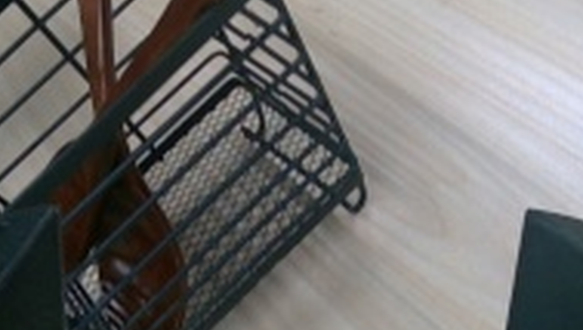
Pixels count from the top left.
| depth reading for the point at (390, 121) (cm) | 28.9 |
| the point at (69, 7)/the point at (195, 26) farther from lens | point at (69, 7) |
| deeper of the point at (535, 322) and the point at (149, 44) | point at (149, 44) |
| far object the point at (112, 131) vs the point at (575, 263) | point at (112, 131) |
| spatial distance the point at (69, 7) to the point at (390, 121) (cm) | 22.8 |
